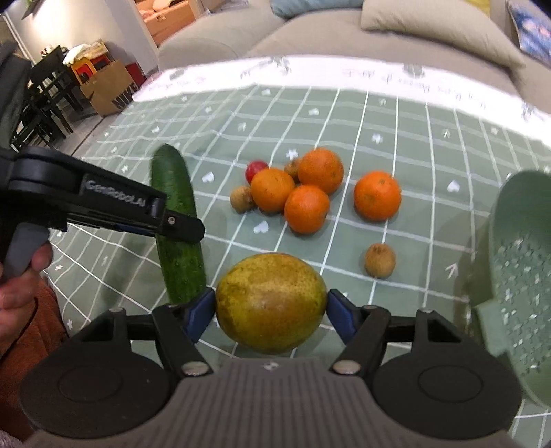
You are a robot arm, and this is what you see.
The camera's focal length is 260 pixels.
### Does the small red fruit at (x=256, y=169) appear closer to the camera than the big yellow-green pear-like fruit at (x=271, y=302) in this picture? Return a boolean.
false

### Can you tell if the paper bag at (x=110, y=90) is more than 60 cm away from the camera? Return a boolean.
true

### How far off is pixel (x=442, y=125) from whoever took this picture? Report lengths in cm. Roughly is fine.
27 cm

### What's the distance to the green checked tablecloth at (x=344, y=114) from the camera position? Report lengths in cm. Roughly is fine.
32 cm

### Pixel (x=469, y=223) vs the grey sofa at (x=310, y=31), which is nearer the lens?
pixel (x=469, y=223)

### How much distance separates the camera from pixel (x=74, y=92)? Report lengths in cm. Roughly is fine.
182 cm

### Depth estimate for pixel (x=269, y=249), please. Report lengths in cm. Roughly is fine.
24 cm

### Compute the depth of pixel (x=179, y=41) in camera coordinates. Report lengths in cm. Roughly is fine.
57 cm

